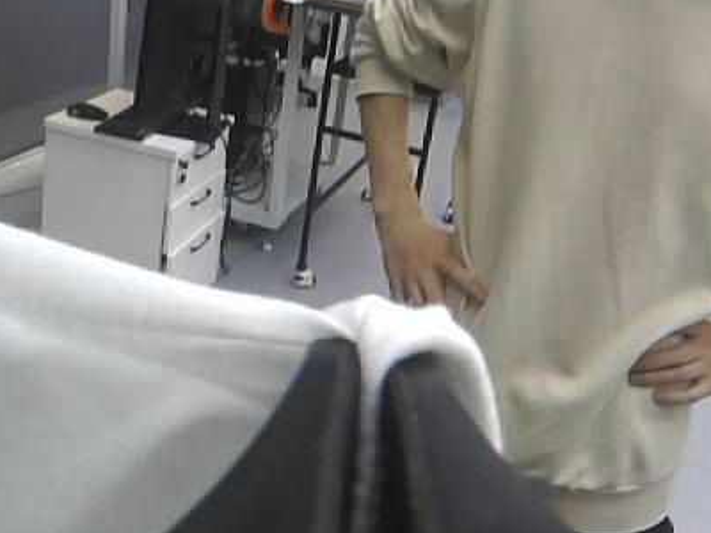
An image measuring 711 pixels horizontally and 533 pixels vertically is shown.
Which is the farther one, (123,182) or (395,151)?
(123,182)

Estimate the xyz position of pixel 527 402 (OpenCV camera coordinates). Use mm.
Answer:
(158, 124, 831)

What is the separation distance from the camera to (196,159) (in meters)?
2.302

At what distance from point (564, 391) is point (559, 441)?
0.185 ft

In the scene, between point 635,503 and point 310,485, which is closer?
point 310,485

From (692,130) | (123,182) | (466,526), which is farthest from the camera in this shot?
(123,182)

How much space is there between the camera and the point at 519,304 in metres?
0.803

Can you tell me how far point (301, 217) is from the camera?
3220mm

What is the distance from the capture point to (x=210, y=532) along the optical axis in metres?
0.076

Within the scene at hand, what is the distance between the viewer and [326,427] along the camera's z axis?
0.095m

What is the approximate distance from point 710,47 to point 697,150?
0.268 feet

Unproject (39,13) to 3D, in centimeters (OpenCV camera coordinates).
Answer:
(-108.5, -87.0, 296.3)

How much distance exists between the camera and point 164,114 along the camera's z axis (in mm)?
2213

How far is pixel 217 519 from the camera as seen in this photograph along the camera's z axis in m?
0.078

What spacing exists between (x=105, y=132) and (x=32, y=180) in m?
0.857

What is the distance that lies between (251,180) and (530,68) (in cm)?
224.0

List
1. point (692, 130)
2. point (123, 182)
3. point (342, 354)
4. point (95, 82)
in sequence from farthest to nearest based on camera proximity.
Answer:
point (95, 82) > point (123, 182) > point (692, 130) > point (342, 354)

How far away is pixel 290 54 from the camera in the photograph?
8.575 ft

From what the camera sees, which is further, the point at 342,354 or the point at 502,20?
the point at 502,20

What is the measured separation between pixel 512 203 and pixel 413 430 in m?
0.713

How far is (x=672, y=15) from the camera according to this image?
67.0cm

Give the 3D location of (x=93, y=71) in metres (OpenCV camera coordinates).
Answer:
(-1.016, -0.753, 3.354)

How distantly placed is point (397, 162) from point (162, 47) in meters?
1.345
